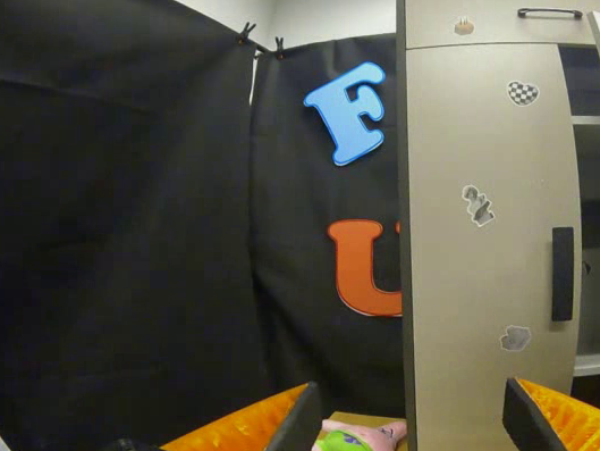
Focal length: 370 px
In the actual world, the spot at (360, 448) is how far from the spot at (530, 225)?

~63.5 cm.

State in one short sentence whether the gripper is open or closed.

The gripper is open.

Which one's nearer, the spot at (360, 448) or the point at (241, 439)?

The point at (241, 439).

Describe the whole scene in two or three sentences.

A black cloth backdrop hangs on the left, with a blue letter F and a partly hidden orange letter U on it. On the right stands a beige cabinet door with a dark handle and several grey stickers. At the bottom, orange and black gripper fingers frame a pink item with a green patch.

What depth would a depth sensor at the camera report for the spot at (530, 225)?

~40.2 cm.

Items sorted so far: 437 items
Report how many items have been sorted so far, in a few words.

437 items

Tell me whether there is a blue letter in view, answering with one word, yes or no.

Yes

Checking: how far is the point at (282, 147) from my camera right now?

~108.9 cm.

